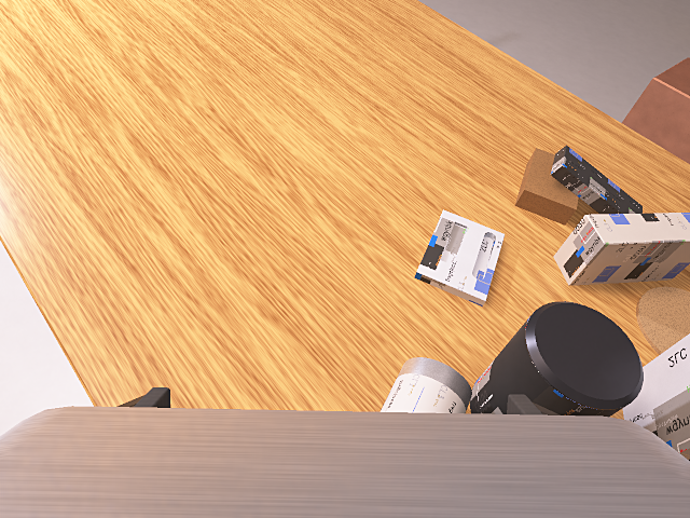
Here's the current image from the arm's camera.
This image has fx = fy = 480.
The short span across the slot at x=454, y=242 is 1.4 centimeters.
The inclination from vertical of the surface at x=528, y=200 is 0°.
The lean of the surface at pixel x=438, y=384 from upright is 89°.
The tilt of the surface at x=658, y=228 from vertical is 90°.
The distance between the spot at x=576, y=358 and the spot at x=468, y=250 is 19.5 centimeters.
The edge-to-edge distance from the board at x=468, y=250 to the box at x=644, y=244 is 5.5 centimeters.
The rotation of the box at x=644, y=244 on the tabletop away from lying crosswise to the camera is 9°.
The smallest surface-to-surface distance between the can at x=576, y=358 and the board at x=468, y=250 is 6.4 centimeters.
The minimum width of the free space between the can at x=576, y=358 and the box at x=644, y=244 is 12.3 centimeters.
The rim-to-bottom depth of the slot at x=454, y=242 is 0.3 centimeters.
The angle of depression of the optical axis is 50°.
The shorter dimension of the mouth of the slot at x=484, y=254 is 1.2 centimeters.
